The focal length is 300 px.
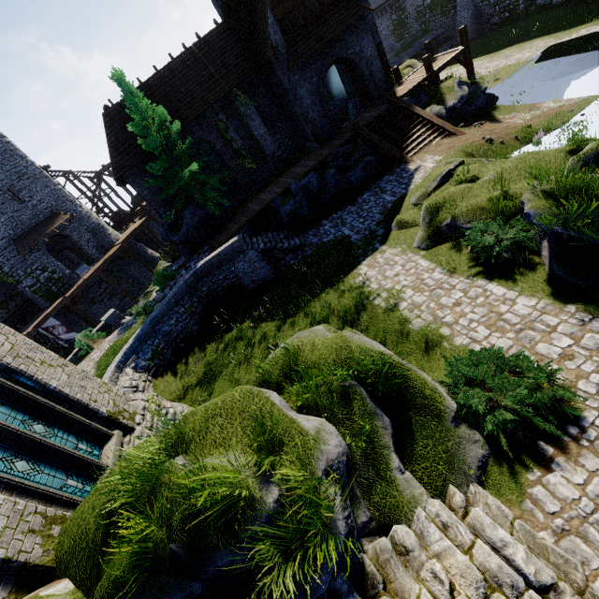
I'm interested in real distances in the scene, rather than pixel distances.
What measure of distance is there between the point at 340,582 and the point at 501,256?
8.28 m

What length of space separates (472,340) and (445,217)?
5207 mm

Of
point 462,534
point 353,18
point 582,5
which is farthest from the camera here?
point 582,5

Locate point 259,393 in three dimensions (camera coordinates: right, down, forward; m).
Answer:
(-0.71, 1.67, 5.31)

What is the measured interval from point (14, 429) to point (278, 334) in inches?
321

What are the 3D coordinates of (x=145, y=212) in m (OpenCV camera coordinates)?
(-20.87, -11.73, 40.59)

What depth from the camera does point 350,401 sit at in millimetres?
5676

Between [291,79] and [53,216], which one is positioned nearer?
[291,79]

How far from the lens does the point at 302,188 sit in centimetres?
1761

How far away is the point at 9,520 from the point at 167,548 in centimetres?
343

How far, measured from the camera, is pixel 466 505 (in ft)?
15.6

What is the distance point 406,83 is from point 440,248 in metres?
16.3

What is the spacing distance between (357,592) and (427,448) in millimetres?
2429

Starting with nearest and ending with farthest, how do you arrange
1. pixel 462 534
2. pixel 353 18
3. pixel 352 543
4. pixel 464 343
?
pixel 352 543 < pixel 462 534 < pixel 464 343 < pixel 353 18

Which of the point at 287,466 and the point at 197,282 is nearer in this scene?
the point at 287,466

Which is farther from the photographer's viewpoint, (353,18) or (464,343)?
(353,18)

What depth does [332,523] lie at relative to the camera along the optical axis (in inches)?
153

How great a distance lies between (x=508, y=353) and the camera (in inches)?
263

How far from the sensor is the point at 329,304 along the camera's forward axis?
12.0 meters

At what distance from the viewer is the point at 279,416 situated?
16.1 feet

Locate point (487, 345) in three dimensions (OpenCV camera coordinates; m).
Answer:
(4.44, 1.10, 7.08)

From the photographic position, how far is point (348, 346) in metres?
6.56

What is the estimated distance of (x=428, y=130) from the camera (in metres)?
18.2
